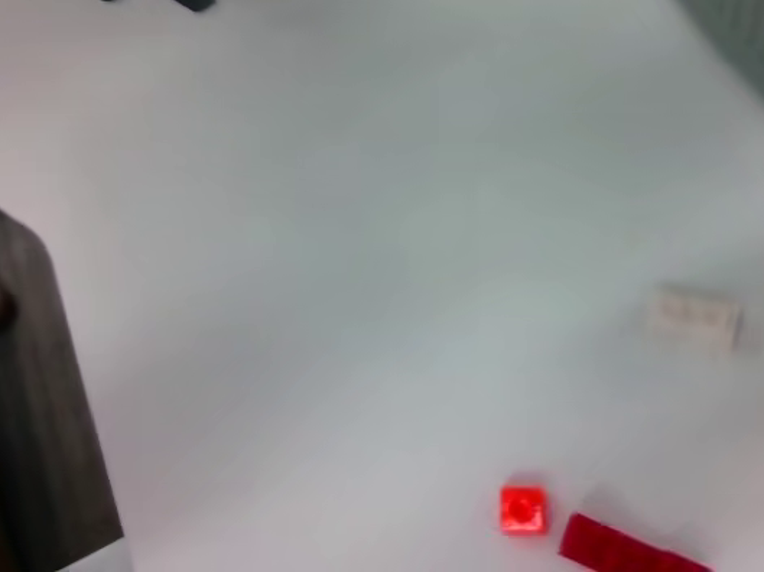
quick one: in the image, would the small red block at [522, 509] go down or up to get to the white block at [692, 315]? up
Left or right: which way does the small red block at [522, 509] travel to reach the white block at [692, 315] in this shot? right
is a 4 centimetres opening between the fingers wide enough for the small red block at [522, 509]? Reply YES or NO. YES
